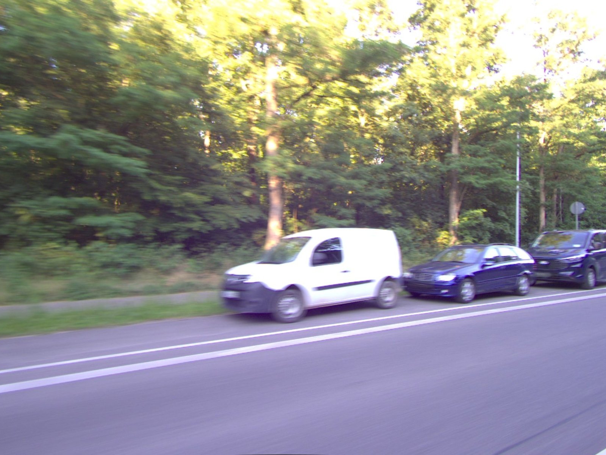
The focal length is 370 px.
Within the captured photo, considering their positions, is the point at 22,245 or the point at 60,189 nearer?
the point at 22,245

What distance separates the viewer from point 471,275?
972 centimetres

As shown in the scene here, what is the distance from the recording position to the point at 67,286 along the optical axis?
958cm

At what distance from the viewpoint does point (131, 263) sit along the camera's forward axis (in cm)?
1172

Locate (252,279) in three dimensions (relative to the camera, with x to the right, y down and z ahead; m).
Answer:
(-0.95, 0.94, 6.99)

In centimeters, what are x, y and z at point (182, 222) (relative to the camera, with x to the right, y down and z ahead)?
(-431, -16, 1312)

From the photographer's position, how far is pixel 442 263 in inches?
393

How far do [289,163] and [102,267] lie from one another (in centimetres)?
770

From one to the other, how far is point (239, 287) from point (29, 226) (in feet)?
26.8

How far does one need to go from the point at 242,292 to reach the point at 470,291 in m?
6.02

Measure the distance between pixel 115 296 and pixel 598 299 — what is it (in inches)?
487

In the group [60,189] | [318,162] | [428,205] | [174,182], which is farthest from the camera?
[428,205]

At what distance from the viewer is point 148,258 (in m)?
11.8

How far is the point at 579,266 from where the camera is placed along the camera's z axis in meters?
12.6

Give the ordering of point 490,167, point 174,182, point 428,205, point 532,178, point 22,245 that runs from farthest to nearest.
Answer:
point 532,178, point 428,205, point 490,167, point 174,182, point 22,245

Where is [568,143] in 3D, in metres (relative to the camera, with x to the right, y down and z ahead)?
(21.25, -6.48, 31.14)

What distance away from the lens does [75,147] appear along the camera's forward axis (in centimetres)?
1053

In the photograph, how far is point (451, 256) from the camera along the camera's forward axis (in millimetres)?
11751

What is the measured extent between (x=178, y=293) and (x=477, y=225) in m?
18.9

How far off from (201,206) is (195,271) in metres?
2.54

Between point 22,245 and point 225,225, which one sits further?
point 225,225

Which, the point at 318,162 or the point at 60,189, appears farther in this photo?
the point at 318,162

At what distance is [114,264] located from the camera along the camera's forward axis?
37.8 ft
